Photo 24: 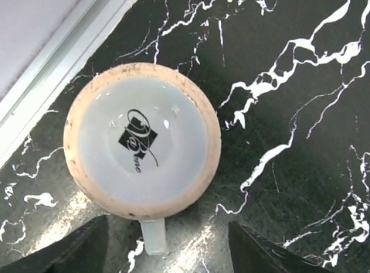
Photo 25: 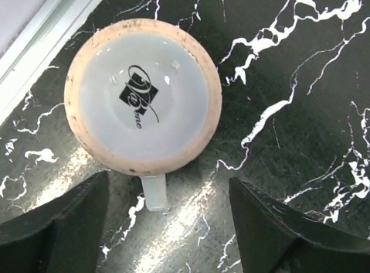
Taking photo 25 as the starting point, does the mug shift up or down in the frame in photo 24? down
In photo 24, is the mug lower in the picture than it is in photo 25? yes
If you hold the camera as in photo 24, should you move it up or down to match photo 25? down
